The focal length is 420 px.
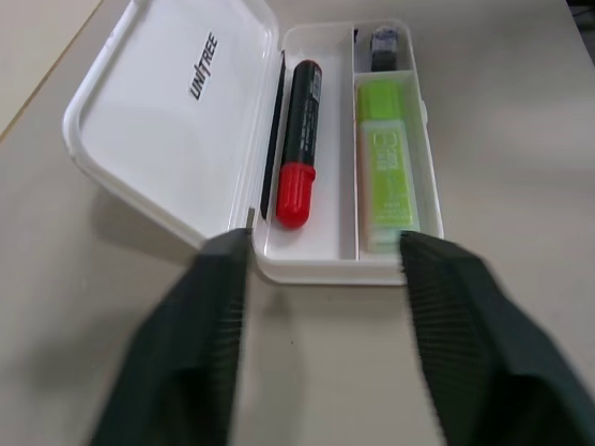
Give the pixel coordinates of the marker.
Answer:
[300, 141]

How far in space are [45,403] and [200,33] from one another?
0.181 meters

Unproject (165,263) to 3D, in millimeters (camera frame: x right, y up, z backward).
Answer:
(-65, -20, -208)

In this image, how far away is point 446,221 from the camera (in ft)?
0.656

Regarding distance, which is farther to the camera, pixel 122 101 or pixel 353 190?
pixel 353 190

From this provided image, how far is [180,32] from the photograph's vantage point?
0.189m

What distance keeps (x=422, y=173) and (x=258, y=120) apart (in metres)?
0.092

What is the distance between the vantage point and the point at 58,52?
35.4 centimetres

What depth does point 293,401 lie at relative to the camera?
15.5 cm

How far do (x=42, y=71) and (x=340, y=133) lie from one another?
0.869 ft

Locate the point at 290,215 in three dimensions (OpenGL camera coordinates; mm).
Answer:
(-3, 3, -193)

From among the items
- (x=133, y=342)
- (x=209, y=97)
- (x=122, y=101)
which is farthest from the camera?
(x=209, y=97)

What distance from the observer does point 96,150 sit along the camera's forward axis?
0.430 feet

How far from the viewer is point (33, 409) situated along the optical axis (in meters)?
0.173

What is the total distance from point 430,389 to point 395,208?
4.55 inches

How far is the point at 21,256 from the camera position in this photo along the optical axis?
0.225 meters

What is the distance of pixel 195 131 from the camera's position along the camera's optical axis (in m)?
0.181

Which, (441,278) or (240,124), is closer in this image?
(441,278)
